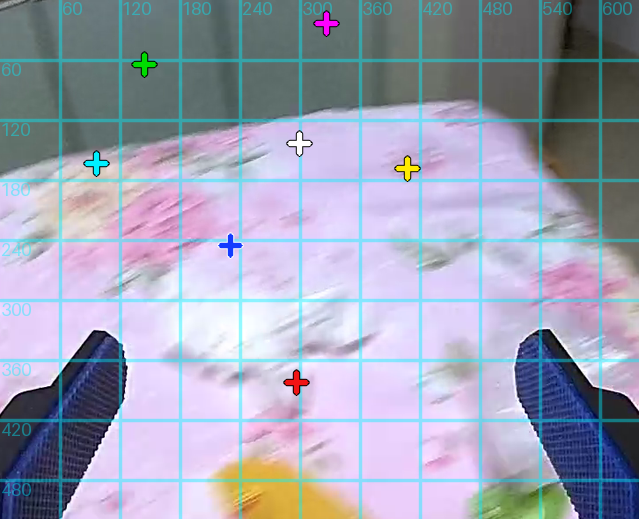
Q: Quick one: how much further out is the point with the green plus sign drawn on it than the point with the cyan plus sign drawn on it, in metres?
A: 0.589
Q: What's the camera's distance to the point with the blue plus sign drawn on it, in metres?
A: 0.378
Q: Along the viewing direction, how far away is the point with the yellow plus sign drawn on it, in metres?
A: 0.434
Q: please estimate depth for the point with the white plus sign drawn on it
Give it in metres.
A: 0.460
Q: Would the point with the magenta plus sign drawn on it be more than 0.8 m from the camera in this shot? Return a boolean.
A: True
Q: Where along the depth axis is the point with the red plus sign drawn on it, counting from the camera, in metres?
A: 0.303
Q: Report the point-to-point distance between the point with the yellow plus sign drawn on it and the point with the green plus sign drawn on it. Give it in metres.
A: 0.805
